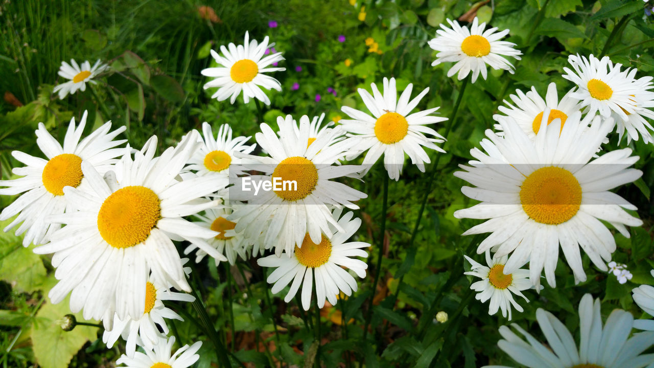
The yellow pollen disc at (128, 216) measures 25 millimeters across.
Measured from the camera, the yellow pollen disc at (128, 216) is 160 millimeters away.
The fresh white daisy at (128, 231) measures 79 millimeters across.
The distance from the camera to the fresh white daisy at (128, 231) is 158 millimeters.
